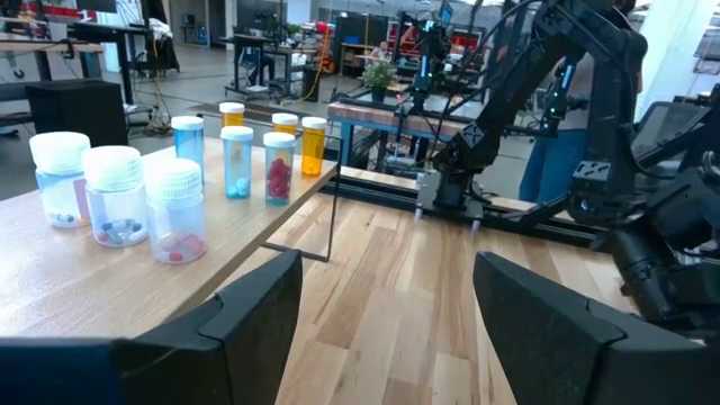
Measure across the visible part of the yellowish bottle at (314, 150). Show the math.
True span ≈ 6.5 cm
Opposite edges: (314, 117), (314, 176)
Span in pixels = 176 − 117 = 59 px
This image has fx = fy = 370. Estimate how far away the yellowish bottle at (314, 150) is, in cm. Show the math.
Distance from the camera = focal length × true span / span in pixels = 370 × 6.5 / 59 = 40.8 cm
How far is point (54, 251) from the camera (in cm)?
22.8
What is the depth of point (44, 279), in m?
0.204
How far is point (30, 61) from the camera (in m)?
3.291
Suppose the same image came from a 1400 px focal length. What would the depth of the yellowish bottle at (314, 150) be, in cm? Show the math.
Distance from the camera = focal length × true span / span in pixels = 1400 × 6.5 / 59 = 154.2 cm
